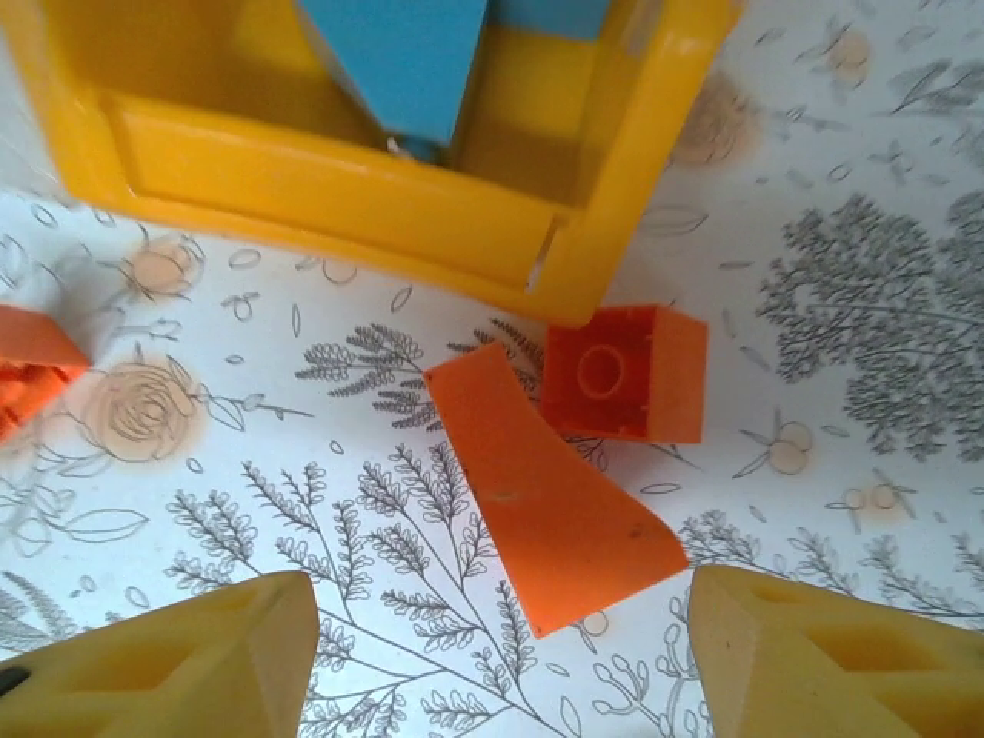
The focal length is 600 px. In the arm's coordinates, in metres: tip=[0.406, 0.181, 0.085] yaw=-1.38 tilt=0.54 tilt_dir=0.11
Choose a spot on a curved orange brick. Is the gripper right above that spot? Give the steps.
Curved orange brick: at (578, 545)
Where the gripper would land: (493, 550)
Error right in the picture ≈ 0.018 m
Error up in the picture ≈ 0.001 m
Picture right, in the arm's axes = (cos(yaw), sin(yaw)) = (cos(-1.38), sin(-1.38)) = (0.190, -0.982)
Picture up, in the arm's axes = (-sin(yaw), cos(yaw)) = (0.982, 0.190)
Move = error right · picture right + error up · picture up = 0.018 · (0.190, -0.982) + 0.001 · (0.982, 0.190) = (0.004, -0.017) m
New position = tip + move = (0.406, 0.181) + (0.004, -0.017) = (0.410, 0.164) m
Distance to move = √(0.004² + (-0.017)²) = 0.017 m
Lined up (within 0.02 m)? 0.017 < 0.02, so yes
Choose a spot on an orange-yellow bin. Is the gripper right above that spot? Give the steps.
Orange-yellow bin: at (192, 114)
Where the gripper would land: (493, 550)
Error right in the picture ≈ -0.059 m
Error up in the picture ≈ 0.089 m
Picture right, in the arm's axes = (cos(yaw), sin(yaw)) = (cos(-1.38), sin(-1.38)) = (0.190, -0.982)
Picture up, in the arm's axes = (-sin(yaw), cos(yaw)) = (0.982, 0.190)
Move = error right · picture right + error up · picture up = -0.059 · (0.190, -0.982) + 0.089 · (0.982, 0.190) = (0.076, 0.075) m
New position = tip + move = (0.406, 0.181) + (0.076, 0.075) = (0.482, 0.256) m
Distance to move = √(0.076² + 0.075²) = 0.107 m
Lined up (within 0.02 m)? 0.107 ≥ 0.02, so no
